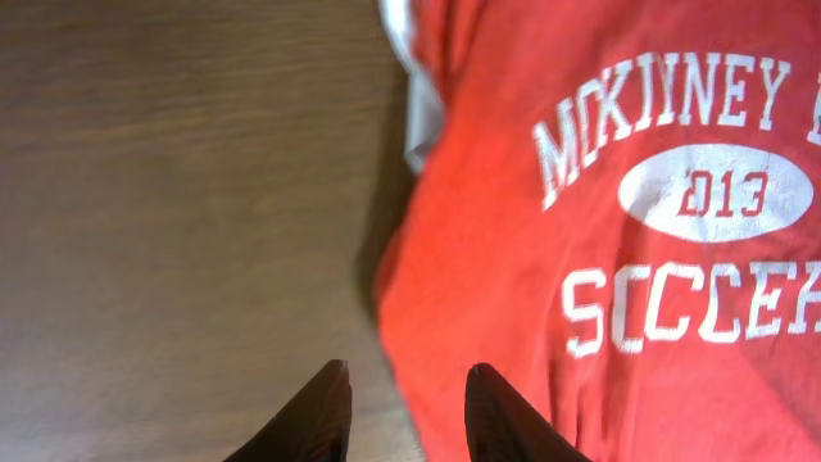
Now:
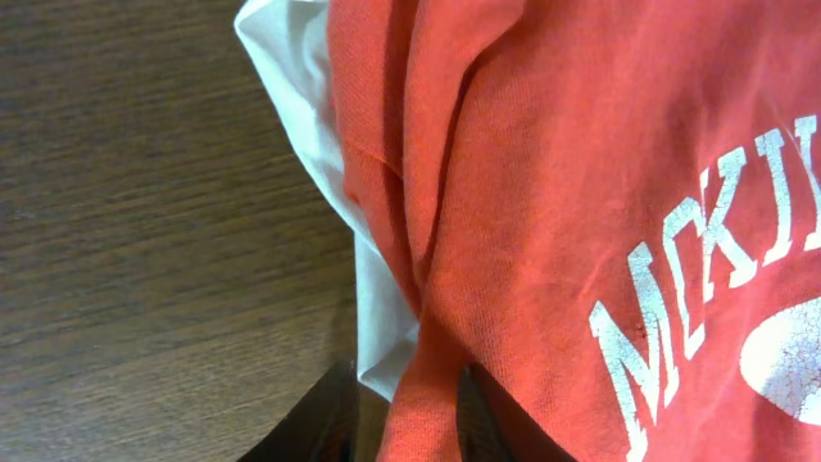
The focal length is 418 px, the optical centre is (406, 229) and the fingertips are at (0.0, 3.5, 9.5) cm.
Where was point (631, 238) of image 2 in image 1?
[561, 94]
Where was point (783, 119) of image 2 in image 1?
[656, 50]
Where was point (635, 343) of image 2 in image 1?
[556, 145]
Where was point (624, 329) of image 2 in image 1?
[550, 137]
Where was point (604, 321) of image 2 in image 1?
[539, 132]
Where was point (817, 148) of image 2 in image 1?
[678, 73]
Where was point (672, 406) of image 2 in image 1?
[573, 186]
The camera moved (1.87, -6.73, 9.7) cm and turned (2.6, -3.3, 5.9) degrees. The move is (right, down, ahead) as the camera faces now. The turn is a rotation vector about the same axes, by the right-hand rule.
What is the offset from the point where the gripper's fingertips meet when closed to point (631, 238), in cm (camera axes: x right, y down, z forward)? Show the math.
Match in image 1: (561, 94)
Lens distortion: small
Without the rotation = (561, 94) rotated by (-2.6, 3.3, -5.9) degrees = (572, 95)
Parallax in y = 95 − 238 = -143 px
Pixels from centre = 95 − 229 = -134 px
Depth = (focal length × move down − pixels from centre × move ahead) / parallax = (418 × (-6.73) − (-134) × 9.7) / (-143) = (-2813.14 − (-1299.8)) / (-143) = -1513.34 / (-143) = 10.6 cm
Right of the camera = (x − centre x) × depth / focal length = (631 − 406) × 10.6 / 418 = 5.7 cm
Down from the camera = (y − centre y) × depth / focal length = (238 − 229) × 10.6 / 418 = 0.2 cm
From the fingertips = (right, down, depth) − fingertips = (5.7, 0.2, 10.6) − (0.0, 3.5, 9.5) = (5.7, -3.3, 1.1) cm
Between the fingers? no
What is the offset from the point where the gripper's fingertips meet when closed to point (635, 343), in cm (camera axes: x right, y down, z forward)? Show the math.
Match in image 1: (556, 145)
Lens distortion: small
Without the rotation = (556, 145) rotated by (-2.6, 3.3, -5.9) degrees = (574, 147)
Parallax in y = 147 − 343 = -196 px
Pixels from centre = 147 − 229 = -82 px
Depth = (focal length × move down − pixels from centre × move ahead) / parallax = (418 × (-6.73) − (-82) × 9.7) / (-196) = (-2813.14 − (-795.4)) / (-196) = -2017.74 / (-196) = 10.3 cm
Right of the camera = (x − centre x) × depth / focal length = (635 − 406) × 10.3 / 418 = 5.6 cm
Down from the camera = (y − centre y) × depth / focal length = (343 − 229) × 10.3 / 418 = 2.8 cm
From the fingertips = (right, down, depth) − fingertips = (5.6, 2.8, 10.3) − (0.0, 3.5, 9.5) = (5.6, -0.7, 0.8) cm
Between the fingers? no
